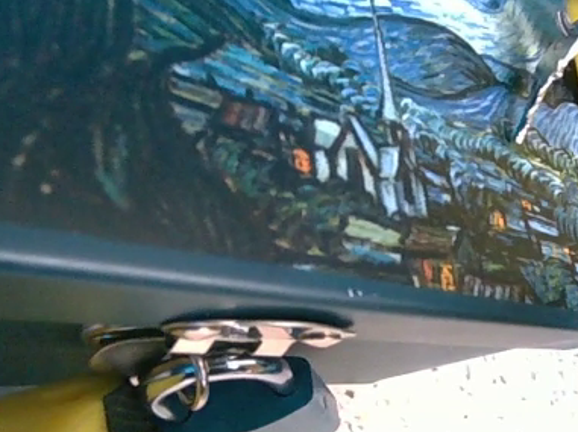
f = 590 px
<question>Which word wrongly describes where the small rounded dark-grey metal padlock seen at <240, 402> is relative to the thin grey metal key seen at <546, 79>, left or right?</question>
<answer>right</answer>
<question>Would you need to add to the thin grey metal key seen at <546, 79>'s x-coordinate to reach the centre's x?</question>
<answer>no</answer>
